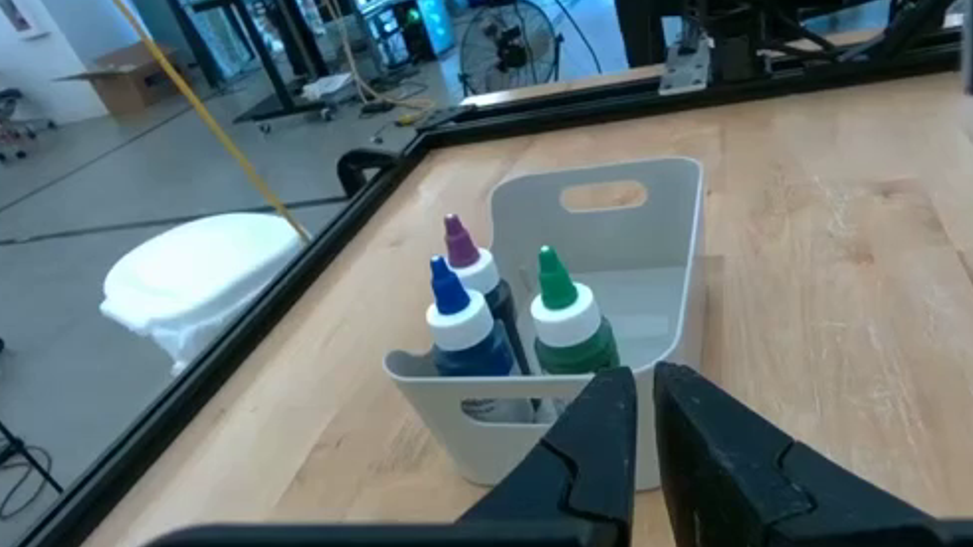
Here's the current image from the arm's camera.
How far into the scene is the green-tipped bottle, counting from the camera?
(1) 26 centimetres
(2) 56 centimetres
1
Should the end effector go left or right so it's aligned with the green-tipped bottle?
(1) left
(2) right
1
